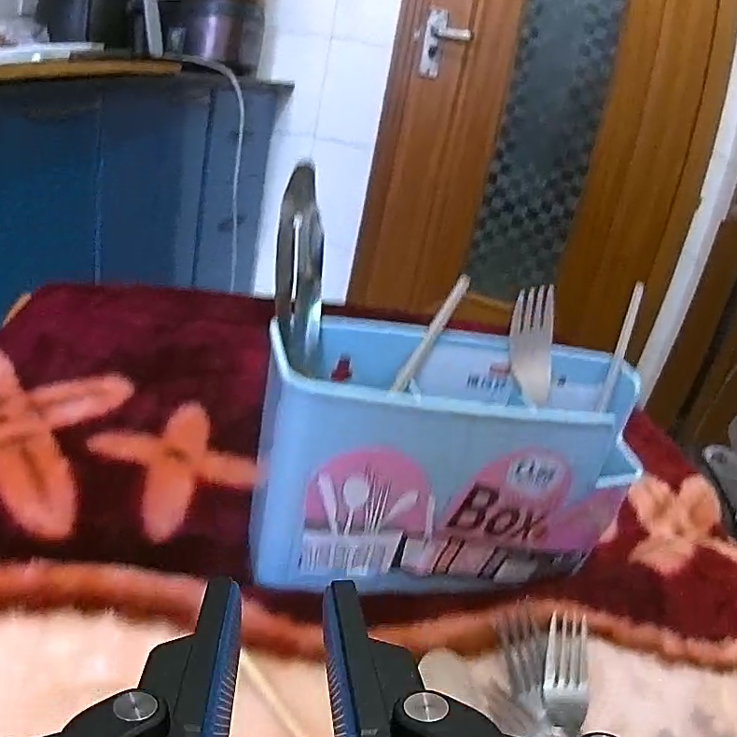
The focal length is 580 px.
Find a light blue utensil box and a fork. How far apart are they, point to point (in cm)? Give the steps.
Light blue utensil box: pixel (440, 471), depth ≈ 22.3 cm
Fork: pixel (531, 340), depth ≈ 26.1 cm
Difference across the image ≈ 8.5 cm
Depth difference = 26.1 - 22.3 = 3.8 cm
Total distance = √(difference across the image² + depth difference²) = √(8.5² + 3.8²) = 9.3 cm
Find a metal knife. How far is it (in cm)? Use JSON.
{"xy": [298, 266], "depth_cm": 23.0}
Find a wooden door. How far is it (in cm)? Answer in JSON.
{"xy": [543, 79], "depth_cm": 109.2}
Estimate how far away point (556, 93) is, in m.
1.102
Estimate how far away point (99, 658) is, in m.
0.210
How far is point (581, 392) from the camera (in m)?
0.285
